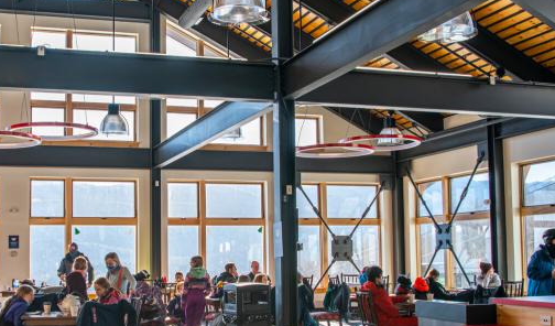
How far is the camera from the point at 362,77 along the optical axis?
8.28 metres

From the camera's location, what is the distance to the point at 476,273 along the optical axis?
13.7 metres

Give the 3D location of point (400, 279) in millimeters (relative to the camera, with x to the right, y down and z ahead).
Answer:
(1617, 1550, 9106)

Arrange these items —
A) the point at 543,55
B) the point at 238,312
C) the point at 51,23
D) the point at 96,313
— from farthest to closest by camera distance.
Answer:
the point at 51,23, the point at 543,55, the point at 238,312, the point at 96,313

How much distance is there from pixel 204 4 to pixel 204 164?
352 cm

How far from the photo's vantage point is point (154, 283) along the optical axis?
436 inches

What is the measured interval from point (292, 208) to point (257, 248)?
7585 mm

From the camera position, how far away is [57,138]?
42.3 ft

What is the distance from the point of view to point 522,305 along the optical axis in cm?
486

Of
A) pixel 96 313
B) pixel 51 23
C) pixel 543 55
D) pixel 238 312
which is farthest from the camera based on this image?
pixel 51 23

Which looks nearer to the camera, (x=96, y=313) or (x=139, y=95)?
(x=96, y=313)

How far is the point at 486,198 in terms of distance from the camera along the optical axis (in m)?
13.5

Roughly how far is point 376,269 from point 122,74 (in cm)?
377

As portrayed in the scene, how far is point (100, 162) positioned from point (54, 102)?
161cm

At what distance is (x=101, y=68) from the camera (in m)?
7.40

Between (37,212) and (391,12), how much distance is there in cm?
991

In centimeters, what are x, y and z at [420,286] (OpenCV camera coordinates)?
(191, 168, 929)

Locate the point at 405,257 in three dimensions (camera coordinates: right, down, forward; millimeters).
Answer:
(2894, 2157, 15649)

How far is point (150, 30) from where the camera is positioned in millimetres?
14625

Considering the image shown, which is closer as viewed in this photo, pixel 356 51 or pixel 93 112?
pixel 356 51

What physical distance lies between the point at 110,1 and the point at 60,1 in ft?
3.55

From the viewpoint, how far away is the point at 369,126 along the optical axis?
15732mm

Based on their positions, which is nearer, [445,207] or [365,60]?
[365,60]
